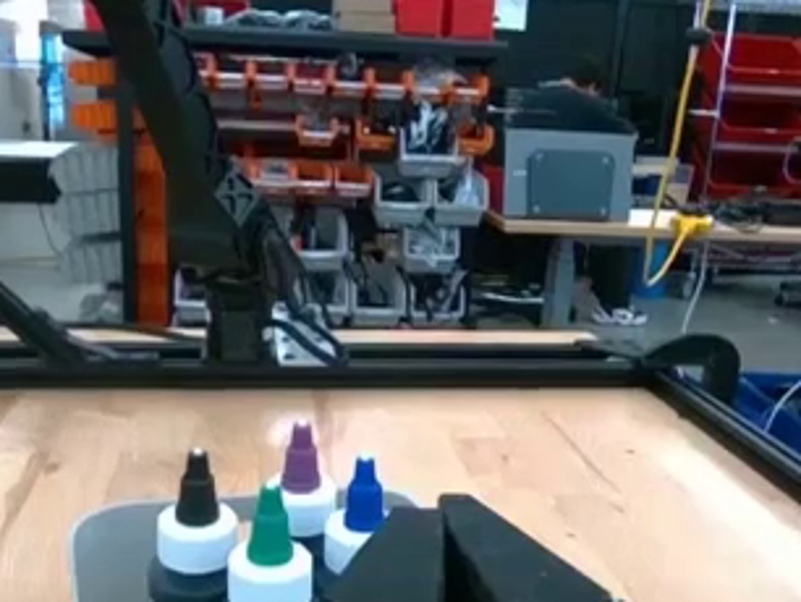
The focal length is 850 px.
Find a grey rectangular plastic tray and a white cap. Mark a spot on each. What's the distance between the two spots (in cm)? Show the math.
Grey rectangular plastic tray: at (108, 550), depth ≈ 33.1 cm
White cap: at (265, 587), depth ≈ 26.2 cm
Gap across the image ≈ 6.9 cm
Depth gap = 33.1 − 26.2 = 6.9 cm
Total distance = √(gap across the image² + depth gap²) = √(6.9² + 6.9²) = 9.8 cm
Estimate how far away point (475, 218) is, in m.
2.225
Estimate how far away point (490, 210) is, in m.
2.297
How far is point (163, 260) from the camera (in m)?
2.527
